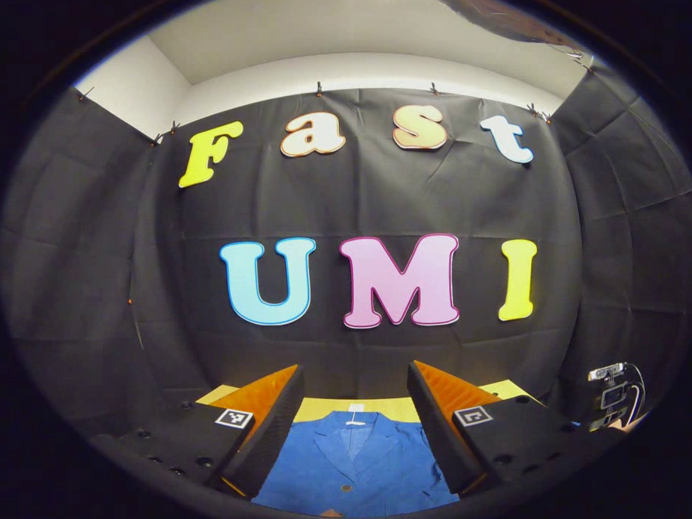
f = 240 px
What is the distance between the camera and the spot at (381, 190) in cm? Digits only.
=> 68.9
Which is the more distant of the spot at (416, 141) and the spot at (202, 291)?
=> spot at (202, 291)
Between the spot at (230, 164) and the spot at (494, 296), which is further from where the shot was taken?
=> spot at (230, 164)
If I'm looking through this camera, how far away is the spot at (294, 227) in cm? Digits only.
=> 73.4
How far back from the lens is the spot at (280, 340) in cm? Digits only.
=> 76.3
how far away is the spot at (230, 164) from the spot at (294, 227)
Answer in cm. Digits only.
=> 41.7
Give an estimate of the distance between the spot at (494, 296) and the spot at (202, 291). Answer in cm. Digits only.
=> 106.0
